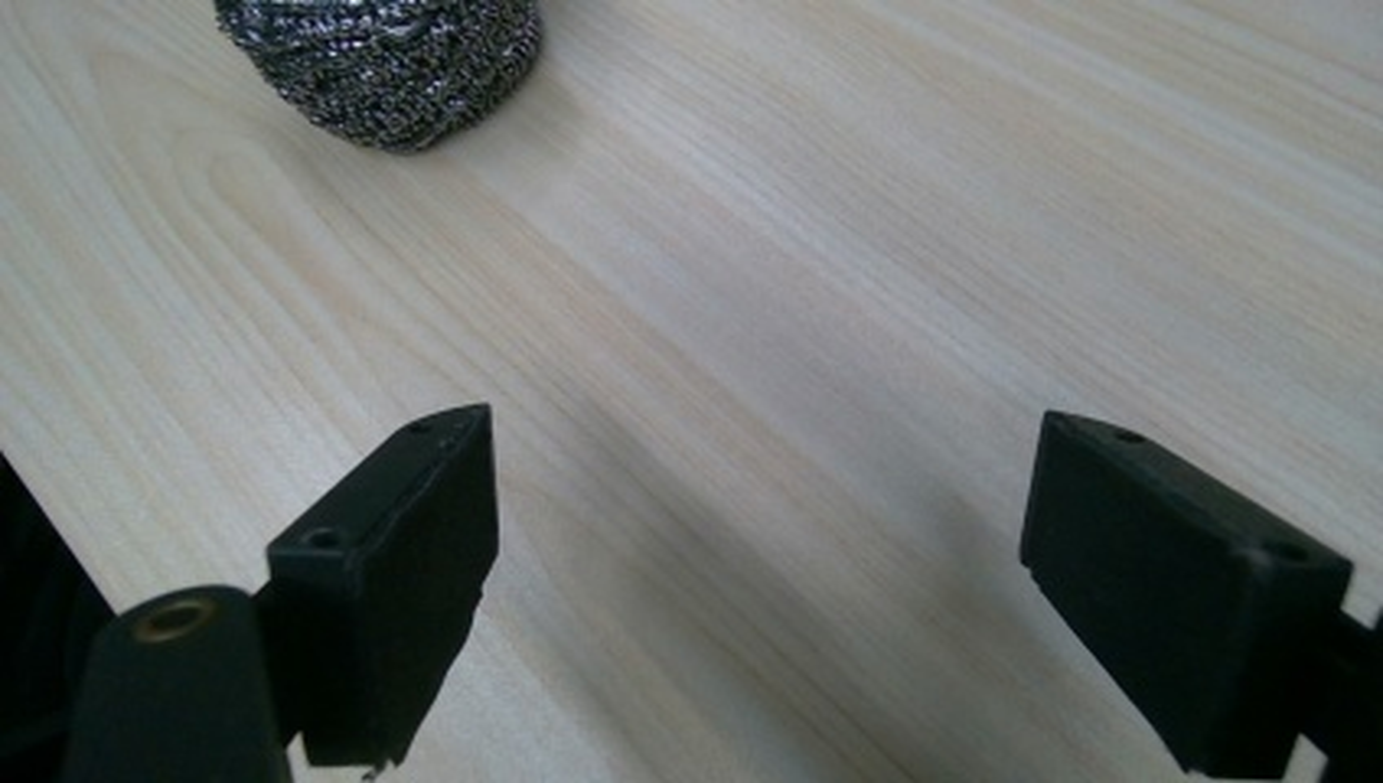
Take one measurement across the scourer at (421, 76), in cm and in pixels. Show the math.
Real size ≈ 4.9 cm
Endpoints: (262, 76), (523, 76)
Size in pixels = 523 - 262 = 261 px
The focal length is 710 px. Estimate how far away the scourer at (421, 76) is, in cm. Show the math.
Distance = focal length · real size / size in pixels = 710 · 4.9 / 261 = 13.3 cm
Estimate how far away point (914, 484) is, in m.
0.12
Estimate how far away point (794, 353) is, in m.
0.13
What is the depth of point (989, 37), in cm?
14.2
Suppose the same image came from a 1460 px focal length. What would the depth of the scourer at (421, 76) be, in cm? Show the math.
Distance = focal length · real size / size in pixels = 1460 · 4.9 / 261 = 27.4 cm
